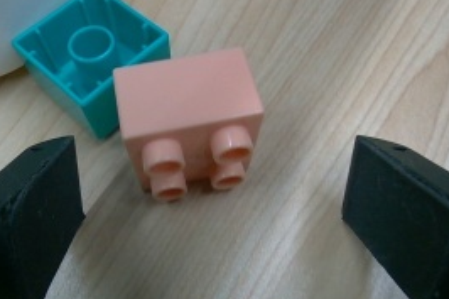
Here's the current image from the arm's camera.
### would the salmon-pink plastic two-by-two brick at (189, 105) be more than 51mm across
No

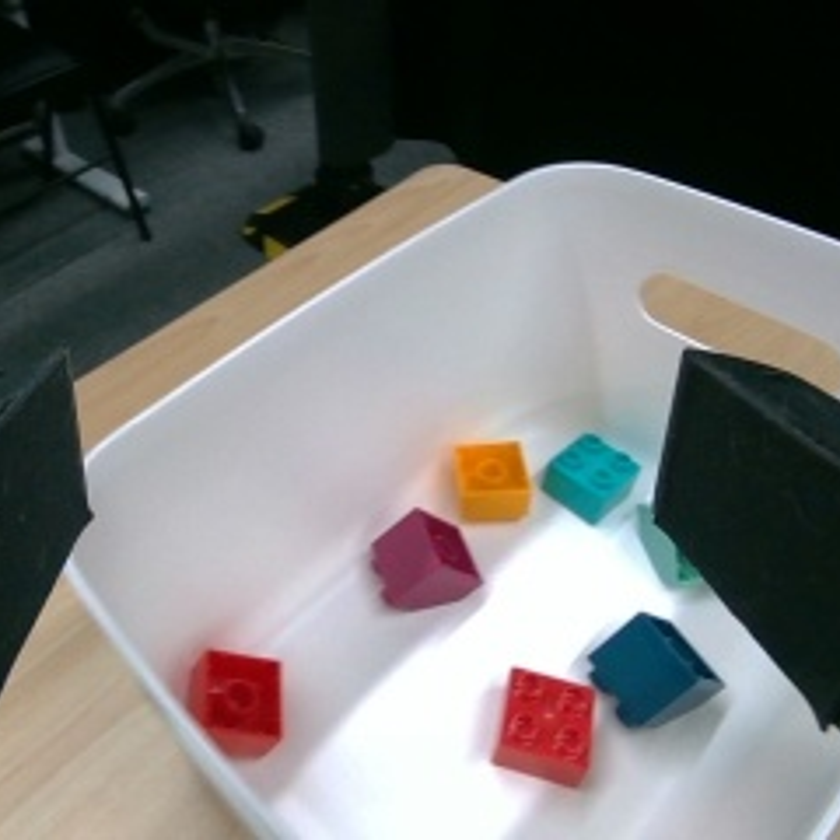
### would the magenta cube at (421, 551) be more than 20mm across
Yes

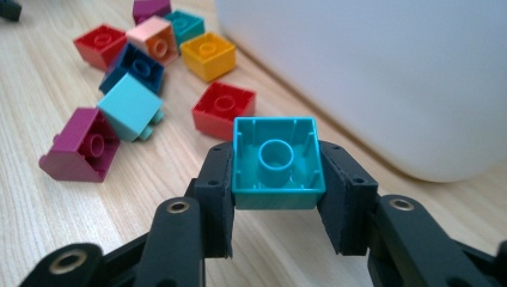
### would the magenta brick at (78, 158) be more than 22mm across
Yes

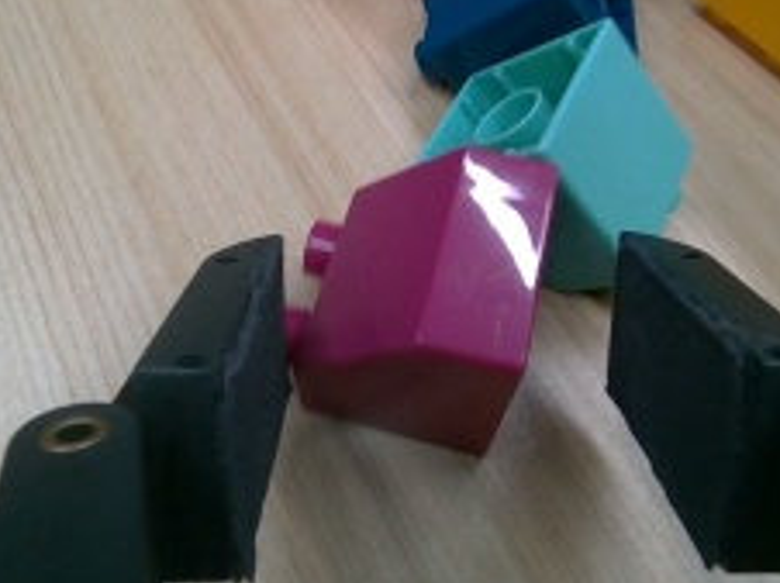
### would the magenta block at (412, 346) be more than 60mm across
No

